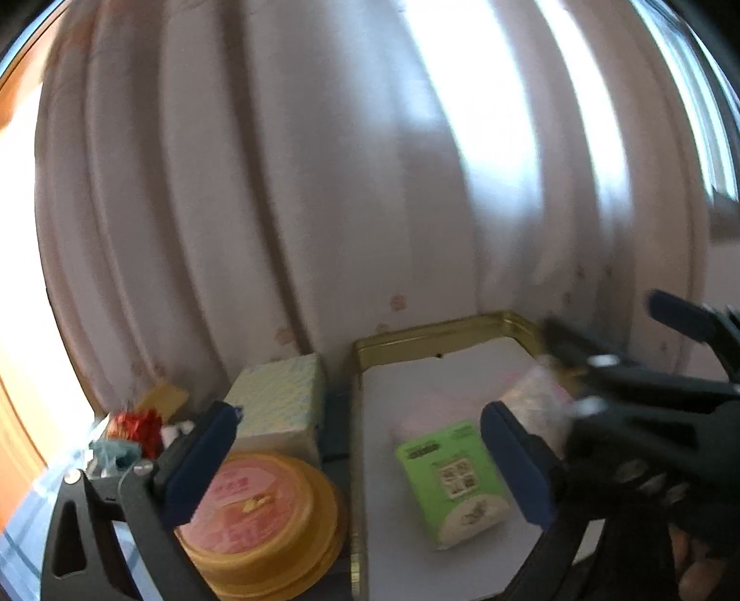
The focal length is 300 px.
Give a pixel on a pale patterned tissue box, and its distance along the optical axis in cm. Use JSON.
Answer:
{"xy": [278, 399], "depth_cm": 22.9}

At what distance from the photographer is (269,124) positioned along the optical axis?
0.773 feet

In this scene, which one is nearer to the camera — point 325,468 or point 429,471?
point 429,471

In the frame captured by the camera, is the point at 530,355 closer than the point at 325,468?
No

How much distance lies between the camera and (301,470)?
0.502ft

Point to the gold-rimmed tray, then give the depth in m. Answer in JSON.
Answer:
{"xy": [416, 334], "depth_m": 0.334}

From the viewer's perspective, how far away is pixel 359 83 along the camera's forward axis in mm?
226

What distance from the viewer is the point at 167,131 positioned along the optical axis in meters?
0.211

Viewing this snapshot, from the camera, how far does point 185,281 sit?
274mm

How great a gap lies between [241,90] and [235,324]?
0.250 meters

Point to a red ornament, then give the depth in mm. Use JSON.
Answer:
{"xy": [142, 425], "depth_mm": 183}

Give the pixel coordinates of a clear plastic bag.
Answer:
(540, 399)

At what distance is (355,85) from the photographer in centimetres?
22.7

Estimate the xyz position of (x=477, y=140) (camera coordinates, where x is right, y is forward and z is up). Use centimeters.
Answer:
(11.1, 25.9, 16.7)

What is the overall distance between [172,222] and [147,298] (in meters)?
0.087

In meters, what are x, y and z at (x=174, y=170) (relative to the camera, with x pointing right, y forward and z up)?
(-0.193, 0.226, 0.135)

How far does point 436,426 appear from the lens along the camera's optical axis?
0.193 meters

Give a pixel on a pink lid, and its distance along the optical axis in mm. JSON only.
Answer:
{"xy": [262, 519], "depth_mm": 116}

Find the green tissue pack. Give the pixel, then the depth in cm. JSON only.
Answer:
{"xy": [450, 482], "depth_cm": 13.6}

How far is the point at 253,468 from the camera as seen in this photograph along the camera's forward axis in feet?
0.510

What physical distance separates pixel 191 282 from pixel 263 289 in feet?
0.280

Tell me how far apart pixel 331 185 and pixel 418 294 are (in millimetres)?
144

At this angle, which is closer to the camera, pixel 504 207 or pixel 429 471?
pixel 429 471
